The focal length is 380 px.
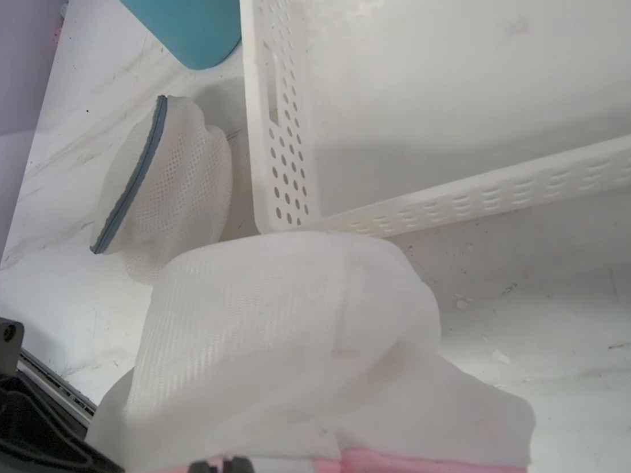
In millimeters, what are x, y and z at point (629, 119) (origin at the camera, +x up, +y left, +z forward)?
(61, -172, 279)

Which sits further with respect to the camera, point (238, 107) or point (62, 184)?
point (62, 184)

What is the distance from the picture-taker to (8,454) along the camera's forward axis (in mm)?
109

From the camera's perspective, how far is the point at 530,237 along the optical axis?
28.6 centimetres

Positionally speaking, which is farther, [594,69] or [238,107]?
[238,107]

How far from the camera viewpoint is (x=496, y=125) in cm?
30.5

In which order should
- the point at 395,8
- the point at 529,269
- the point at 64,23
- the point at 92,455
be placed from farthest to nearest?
the point at 64,23, the point at 395,8, the point at 529,269, the point at 92,455

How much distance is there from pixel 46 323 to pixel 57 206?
16.8 cm

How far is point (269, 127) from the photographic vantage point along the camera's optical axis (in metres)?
0.293

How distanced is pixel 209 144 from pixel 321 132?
0.100m

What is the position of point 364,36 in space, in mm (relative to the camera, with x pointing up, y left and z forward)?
(157, -36, 359)

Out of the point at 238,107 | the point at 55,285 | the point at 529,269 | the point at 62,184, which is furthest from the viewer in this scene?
the point at 62,184

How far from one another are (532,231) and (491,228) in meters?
0.021

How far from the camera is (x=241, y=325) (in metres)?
0.154

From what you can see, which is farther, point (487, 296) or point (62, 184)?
point (62, 184)

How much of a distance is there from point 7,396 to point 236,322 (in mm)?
105

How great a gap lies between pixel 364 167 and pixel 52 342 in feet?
1.492

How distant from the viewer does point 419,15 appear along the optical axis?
34.4 cm

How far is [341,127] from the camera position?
13.76 inches

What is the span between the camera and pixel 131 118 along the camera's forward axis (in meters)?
0.480

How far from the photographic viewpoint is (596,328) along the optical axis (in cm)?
26.4

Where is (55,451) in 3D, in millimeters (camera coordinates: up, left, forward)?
(-82, 104, 131)

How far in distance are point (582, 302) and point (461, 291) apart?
0.059 metres
